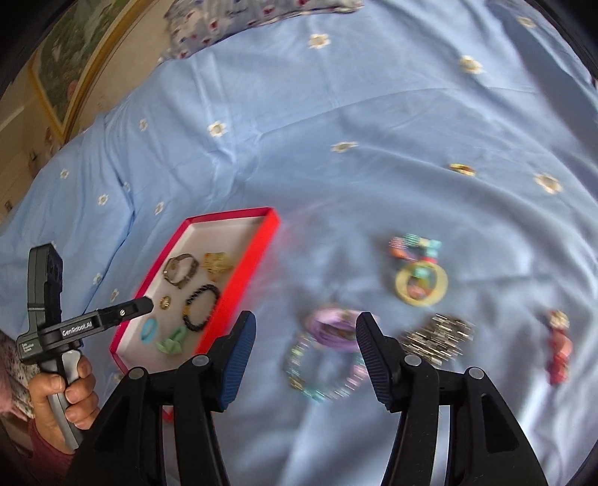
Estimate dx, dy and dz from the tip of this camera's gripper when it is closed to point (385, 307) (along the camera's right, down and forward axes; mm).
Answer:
(65, 5, 48)

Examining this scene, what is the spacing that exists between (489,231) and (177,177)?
0.71 m

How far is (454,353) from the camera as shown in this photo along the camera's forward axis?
0.13 metres

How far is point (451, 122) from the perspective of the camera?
0.28 meters

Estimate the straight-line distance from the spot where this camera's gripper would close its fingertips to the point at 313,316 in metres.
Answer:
0.05

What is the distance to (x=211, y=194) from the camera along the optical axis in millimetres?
514

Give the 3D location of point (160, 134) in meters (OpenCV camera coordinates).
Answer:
(-0.435, -0.368, 0.525)

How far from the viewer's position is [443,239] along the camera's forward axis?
0.603 ft

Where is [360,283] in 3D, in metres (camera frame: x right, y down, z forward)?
(0.051, 0.024, 0.202)

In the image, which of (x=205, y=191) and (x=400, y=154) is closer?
(x=400, y=154)

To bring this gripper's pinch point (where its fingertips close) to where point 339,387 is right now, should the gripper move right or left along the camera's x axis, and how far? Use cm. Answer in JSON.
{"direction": "right", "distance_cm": 2.5}

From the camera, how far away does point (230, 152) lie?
1.631 ft

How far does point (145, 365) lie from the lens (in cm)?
23.6

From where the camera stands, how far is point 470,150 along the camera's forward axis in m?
0.24

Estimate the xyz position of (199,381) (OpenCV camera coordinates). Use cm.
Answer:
(-3.6, 4.3, 6.5)

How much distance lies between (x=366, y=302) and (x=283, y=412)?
11.3 cm

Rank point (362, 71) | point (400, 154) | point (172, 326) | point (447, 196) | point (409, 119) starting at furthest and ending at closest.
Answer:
point (362, 71), point (409, 119), point (400, 154), point (172, 326), point (447, 196)

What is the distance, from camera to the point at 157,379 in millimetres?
65

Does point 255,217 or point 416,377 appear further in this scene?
point 255,217

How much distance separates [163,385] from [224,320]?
0.17 m

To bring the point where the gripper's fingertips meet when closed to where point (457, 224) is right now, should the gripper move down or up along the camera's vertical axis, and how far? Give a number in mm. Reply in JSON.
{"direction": "up", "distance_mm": 67}

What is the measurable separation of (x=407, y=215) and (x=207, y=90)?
0.57 meters

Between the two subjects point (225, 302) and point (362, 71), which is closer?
point (225, 302)

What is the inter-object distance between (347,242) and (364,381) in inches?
5.55

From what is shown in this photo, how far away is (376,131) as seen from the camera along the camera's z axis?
1.134ft

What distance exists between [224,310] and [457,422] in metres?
0.22

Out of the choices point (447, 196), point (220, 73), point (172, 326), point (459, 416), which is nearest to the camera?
point (459, 416)
